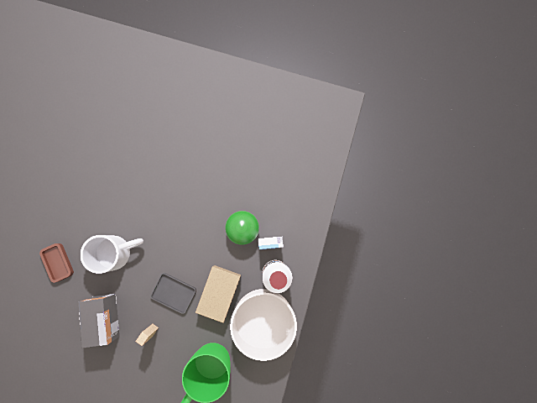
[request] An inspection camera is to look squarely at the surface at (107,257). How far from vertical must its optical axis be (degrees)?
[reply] 0 deg
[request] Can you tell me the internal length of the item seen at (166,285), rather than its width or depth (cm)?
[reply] 7.4 centimetres
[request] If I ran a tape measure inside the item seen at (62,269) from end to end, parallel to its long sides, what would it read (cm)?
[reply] 6.2 centimetres
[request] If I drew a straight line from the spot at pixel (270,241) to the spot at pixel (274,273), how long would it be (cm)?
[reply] 10.5 centimetres
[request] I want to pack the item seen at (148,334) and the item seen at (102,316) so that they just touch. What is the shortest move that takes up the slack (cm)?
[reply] 5.4 centimetres
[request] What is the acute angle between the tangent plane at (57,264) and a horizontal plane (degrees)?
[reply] 0 deg
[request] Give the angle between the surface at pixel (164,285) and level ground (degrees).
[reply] 0 deg
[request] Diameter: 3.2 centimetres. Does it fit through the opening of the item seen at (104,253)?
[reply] yes
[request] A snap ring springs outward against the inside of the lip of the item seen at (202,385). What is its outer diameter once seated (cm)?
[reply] 7.9 centimetres
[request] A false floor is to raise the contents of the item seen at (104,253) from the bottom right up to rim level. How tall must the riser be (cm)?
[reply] 6.7 centimetres
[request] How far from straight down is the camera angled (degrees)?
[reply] 5 deg
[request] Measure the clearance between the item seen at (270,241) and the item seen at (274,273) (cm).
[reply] 2.6 centimetres
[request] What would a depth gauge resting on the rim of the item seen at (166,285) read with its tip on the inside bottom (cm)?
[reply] 0.8 centimetres
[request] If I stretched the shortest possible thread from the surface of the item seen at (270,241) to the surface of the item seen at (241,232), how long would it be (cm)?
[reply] 0.5 centimetres
